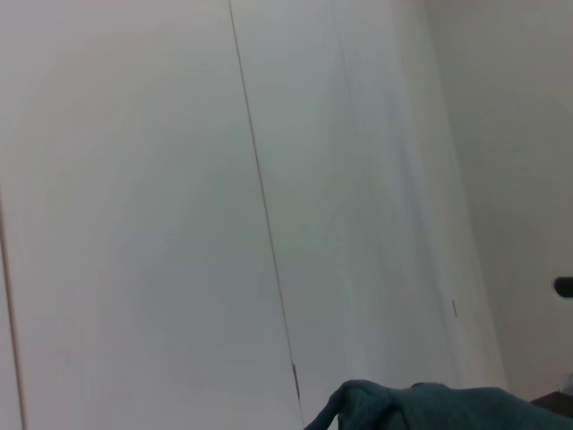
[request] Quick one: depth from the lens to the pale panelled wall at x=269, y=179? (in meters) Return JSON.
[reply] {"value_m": 0.754}
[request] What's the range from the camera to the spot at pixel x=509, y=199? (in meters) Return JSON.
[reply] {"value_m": 1.583}
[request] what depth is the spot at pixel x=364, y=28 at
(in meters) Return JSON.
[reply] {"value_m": 1.188}
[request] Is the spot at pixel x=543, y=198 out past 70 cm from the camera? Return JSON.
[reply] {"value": true}
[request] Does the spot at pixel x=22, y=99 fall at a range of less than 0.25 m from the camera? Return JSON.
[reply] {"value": false}
